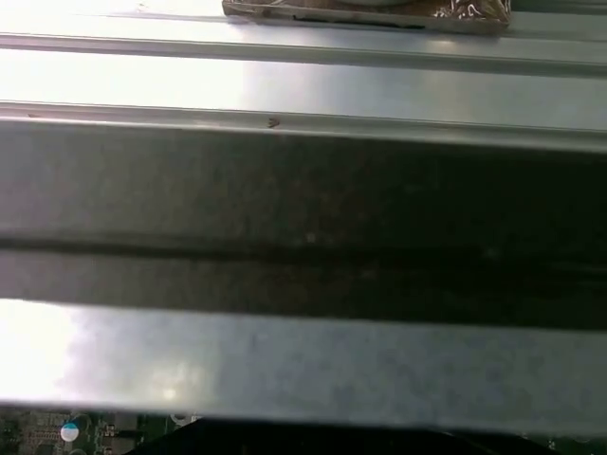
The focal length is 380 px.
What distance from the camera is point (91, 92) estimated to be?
0.684 ft

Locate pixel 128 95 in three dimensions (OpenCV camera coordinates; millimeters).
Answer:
(-97, -76, 209)

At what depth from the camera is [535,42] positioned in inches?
8.37

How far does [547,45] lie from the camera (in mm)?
212

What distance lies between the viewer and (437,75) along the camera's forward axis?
0.694 ft

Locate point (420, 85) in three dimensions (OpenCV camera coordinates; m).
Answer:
(0.067, -0.082, 0.211)

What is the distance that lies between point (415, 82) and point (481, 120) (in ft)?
0.14

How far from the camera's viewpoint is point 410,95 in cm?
21.0

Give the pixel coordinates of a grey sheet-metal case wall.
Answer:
[303,370]

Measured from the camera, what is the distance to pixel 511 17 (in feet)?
0.70

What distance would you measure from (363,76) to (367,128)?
3.0cm

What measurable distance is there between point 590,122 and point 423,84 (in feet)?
0.31

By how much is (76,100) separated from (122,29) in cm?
4.8

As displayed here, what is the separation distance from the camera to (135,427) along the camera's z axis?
0.535 ft

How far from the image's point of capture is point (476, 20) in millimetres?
204
